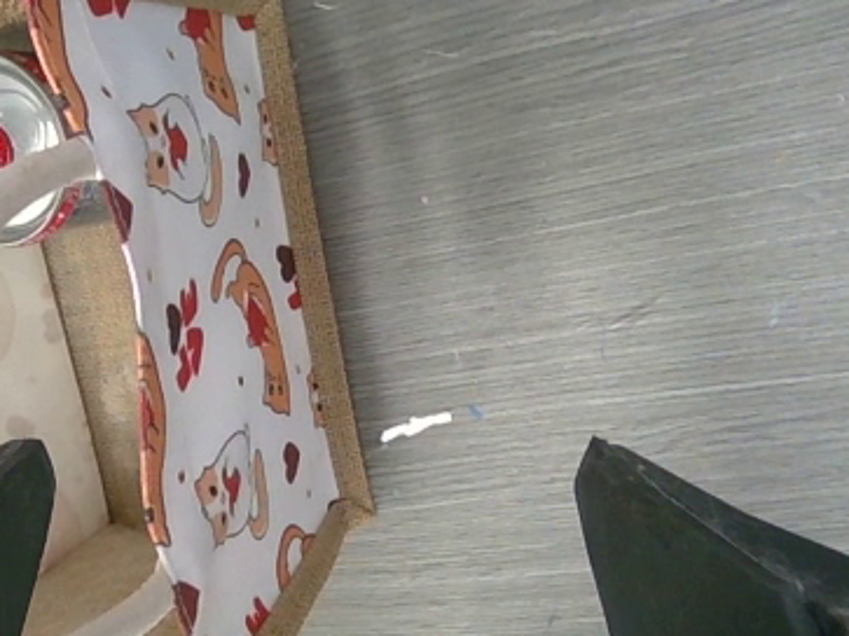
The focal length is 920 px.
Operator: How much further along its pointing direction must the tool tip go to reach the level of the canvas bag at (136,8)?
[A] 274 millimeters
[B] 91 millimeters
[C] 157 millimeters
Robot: [C]
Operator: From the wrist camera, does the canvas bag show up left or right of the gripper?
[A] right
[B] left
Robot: [B]
